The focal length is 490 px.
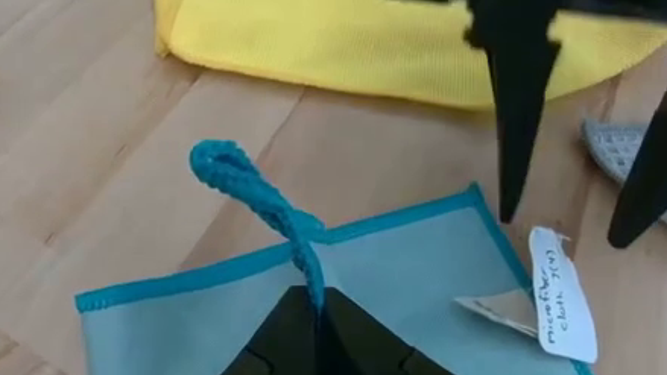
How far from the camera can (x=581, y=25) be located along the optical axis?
0.280m

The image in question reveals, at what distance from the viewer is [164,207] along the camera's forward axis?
7.52 inches

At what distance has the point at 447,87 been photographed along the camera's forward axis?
246 millimetres

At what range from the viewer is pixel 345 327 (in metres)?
0.083

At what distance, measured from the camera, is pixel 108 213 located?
18.5cm

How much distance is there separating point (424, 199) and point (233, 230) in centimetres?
8.4

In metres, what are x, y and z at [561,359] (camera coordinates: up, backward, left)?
(-0.065, -0.192, -0.086)

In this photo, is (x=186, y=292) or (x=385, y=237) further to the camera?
(x=385, y=237)

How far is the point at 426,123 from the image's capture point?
242mm

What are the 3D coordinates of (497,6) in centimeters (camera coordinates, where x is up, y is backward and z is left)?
(6.0, -17.5, -5.4)

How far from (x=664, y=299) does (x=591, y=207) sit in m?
0.047

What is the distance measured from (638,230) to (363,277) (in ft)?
0.331

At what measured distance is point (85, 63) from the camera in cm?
22.1

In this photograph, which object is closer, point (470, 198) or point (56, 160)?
point (56, 160)

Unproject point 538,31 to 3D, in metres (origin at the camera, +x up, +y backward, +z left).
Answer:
(0.053, -0.179, -0.068)

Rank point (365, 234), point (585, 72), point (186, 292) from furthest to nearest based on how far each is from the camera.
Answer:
1. point (585, 72)
2. point (365, 234)
3. point (186, 292)

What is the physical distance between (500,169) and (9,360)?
189 millimetres

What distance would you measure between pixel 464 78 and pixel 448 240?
87 mm

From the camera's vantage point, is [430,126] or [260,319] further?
[430,126]

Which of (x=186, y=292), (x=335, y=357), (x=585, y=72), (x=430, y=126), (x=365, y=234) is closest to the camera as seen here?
(x=335, y=357)

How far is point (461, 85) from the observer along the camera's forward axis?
248mm

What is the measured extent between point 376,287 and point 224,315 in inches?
2.34

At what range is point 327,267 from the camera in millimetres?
192
